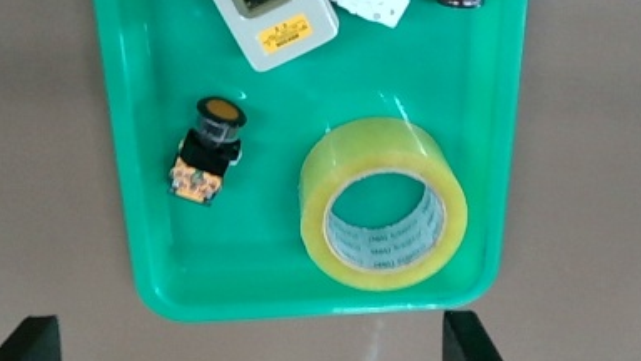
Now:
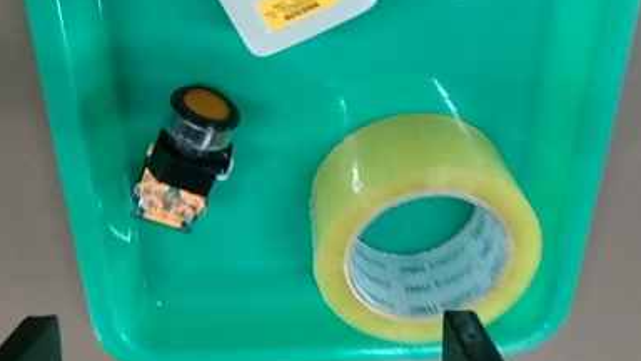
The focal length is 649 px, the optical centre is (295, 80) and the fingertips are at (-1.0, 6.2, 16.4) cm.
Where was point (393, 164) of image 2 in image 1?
[355, 149]
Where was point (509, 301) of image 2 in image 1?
[447, 255]
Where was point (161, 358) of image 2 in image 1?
[187, 310]
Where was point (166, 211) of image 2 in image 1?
[192, 189]
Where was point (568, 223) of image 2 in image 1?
[491, 197]
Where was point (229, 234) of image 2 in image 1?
[239, 210]
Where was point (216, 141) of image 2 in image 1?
[229, 135]
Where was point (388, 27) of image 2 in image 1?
[349, 52]
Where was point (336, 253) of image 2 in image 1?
[316, 218]
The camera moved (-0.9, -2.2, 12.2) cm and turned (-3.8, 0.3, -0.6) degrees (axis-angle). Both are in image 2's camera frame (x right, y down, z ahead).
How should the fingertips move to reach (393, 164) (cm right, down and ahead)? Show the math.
Match in image 1: (355, 149)
Lens distortion: small
With the camera's turn undone = (355, 149) rotated by (3.8, -0.3, 0.6) degrees = (351, 106)
Parallax in y = 106 - 164 = -58 px
Pixels from centre = 106 - 80 = 26 px
Depth = (focal length · move down - pixels from centre · move ahead) / parallax = (649 · (-2.2) - 26 · 12.2) / (-58) = (-1427.8 - 317.2) / (-58) = -1745 / (-58) = 30.1 cm
Right of the camera = (x - centre x) · depth / focal length = (393 - 295) · 30.1 / 649 = 4.5 cm
Down from the camera = (y - centre y) · depth / focal length = (164 - 80) · 30.1 / 649 = 3.9 cm
Offset = (right, down, depth) - fingertips = (4.5, 3.9, 30.1) - (-1.0, 6.2, 16.4) = (5.5, -2.3, 13.7) cm
Is that point where the fingertips would close? no
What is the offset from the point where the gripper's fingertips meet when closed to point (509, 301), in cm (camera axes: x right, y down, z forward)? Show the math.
Match in image 1: (447, 255)
Lens distortion: small
With the camera's turn undone = (447, 255) rotated by (3.8, -0.3, 0.6) degrees = (440, 211)
Parallax in y = 211 - 301 = -90 px
Pixels from centre = 211 - 80 = 131 px
Depth = (focal length · move down - pixels from centre · move ahead) / parallax = (649 · (-2.2) - 131 · 12.2) / (-90) = (-1427.8 - 1598.2) / (-90) = -3026 / (-90) = 33.6 cm
Right of the camera = (x - centre x) · depth / focal length = (509 - 295) · 33.6 / 649 = 11.1 cm
Down from the camera = (y - centre y) · depth / focal length = (301 - 80) · 33.6 / 649 = 11.4 cm
Offset = (right, down, depth) - fingertips = (11.1, 11.4, 33.6) - (-1.0, 6.2, 16.4) = (12.1, 5.2, 17.2) cm
Is that point where the fingertips would close? no
